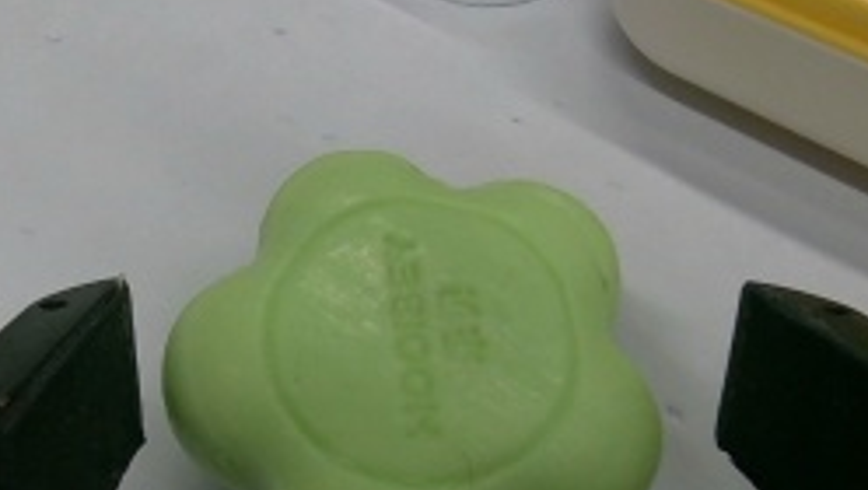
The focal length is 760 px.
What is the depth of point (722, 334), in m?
0.132
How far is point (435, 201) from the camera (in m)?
0.104
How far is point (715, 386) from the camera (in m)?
0.128
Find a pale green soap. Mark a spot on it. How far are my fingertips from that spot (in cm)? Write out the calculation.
Where the fingertips would meet: pixel (423, 338), depth ≈ 11.2 cm
Pale green soap: pixel (414, 386), depth ≈ 9.1 cm
Forward = object depth − fingertip depth = 9.1 − 11.2 = -2.1 cm
Right of the fingertips ≈ -0.3 cm
Down from the fingertips ≈ 0.5 cm
Distance = √(forward² + right² + down²) = √((-2.1)² + (-0.3)² + 0.5²) = 2.2 cm
